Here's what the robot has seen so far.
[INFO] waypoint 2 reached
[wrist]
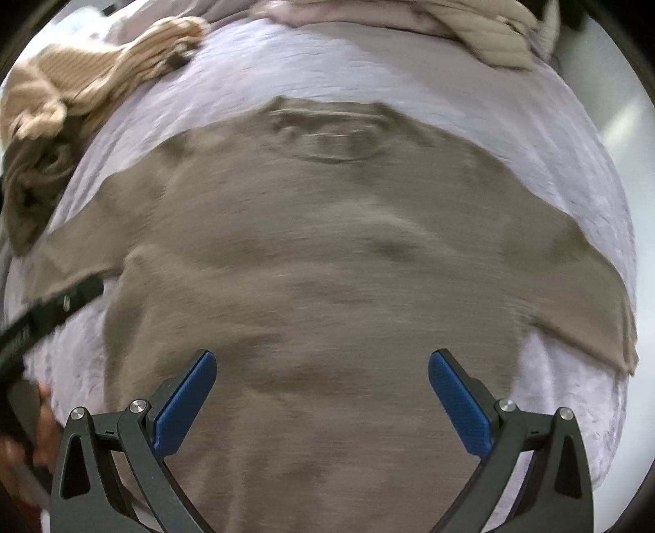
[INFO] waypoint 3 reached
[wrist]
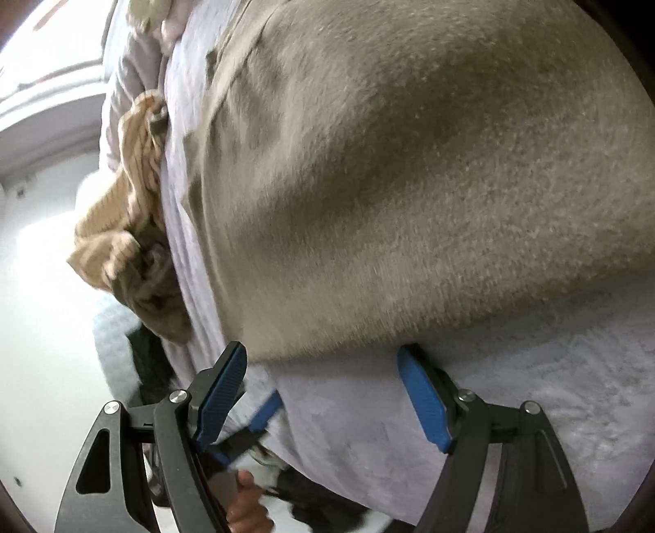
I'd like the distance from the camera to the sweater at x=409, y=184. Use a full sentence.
Relative to the camera, the sweater at x=409, y=184 sits at a depth of 3.0 in.

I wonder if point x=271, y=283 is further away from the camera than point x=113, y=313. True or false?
False.

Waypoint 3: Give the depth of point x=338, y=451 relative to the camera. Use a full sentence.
The depth of point x=338, y=451 is 6.2 in.

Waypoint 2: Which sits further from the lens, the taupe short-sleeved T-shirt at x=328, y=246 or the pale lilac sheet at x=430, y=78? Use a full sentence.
Seen from the camera, of the pale lilac sheet at x=430, y=78 and the taupe short-sleeved T-shirt at x=328, y=246 the further one is the pale lilac sheet.

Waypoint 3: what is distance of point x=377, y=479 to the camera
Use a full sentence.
From the lens, point x=377, y=479 is about 5.1 in away.

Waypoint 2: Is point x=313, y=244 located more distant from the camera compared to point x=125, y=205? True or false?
False.

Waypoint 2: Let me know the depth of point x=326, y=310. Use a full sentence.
The camera is separated from point x=326, y=310 by 7.0 in.

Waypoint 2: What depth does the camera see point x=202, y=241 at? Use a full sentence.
The camera is separated from point x=202, y=241 by 7.4 in.

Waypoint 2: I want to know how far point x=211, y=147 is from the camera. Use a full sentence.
The camera depth at point x=211, y=147 is 8.6 in.

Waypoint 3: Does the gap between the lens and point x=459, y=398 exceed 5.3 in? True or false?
False.

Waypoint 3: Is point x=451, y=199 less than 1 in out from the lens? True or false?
False.

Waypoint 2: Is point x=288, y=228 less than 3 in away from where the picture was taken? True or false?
False.

